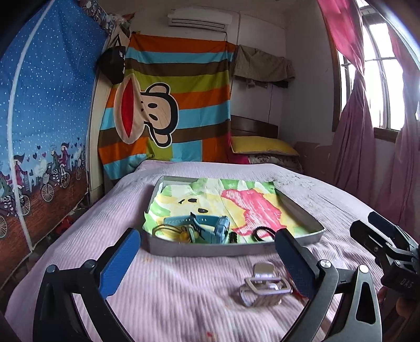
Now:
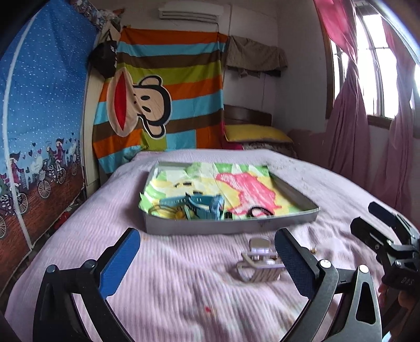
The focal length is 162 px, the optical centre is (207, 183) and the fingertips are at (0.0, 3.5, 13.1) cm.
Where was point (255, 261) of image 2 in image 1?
[258, 286]
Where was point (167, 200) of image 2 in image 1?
[172, 219]
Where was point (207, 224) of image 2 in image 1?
[211, 247]
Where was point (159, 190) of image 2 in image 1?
[164, 207]
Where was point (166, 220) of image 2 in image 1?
[170, 243]
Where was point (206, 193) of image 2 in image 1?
[211, 211]
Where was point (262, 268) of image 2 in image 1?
[264, 295]
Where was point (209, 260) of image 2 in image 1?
[212, 283]
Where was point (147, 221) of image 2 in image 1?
[151, 241]
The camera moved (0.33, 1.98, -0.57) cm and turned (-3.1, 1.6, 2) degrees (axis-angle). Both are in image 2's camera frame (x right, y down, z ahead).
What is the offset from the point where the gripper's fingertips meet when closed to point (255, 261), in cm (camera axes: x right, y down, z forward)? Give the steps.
Same point in image 1: (258, 286)
Lens distortion: too large to triangulate
Estimated depth ≈ 17.0 cm
Right of the camera ≈ 5.7 cm
Down from the camera ≈ 9.3 cm
Offset = (right, down, depth) − fingertips = (5.7, 9.3, 17.0) − (0.0, 3.5, 13.1) = (5.7, 5.8, 3.9) cm
Would the fingertips close on that exact spot? no
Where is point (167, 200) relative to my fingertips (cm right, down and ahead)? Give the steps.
Same point in image 1: (172, 219)
Lens distortion: too large to triangulate
Estimated depth ≈ 27.5 cm
Right of the camera ≈ -6.9 cm
Down from the camera ≈ 3.0 cm
Offset = (right, down, depth) − fingertips = (-6.9, 3.0, 27.5) − (0.0, 3.5, 13.1) = (-6.9, -0.5, 14.4) cm
Would the fingertips close on that exact spot? no
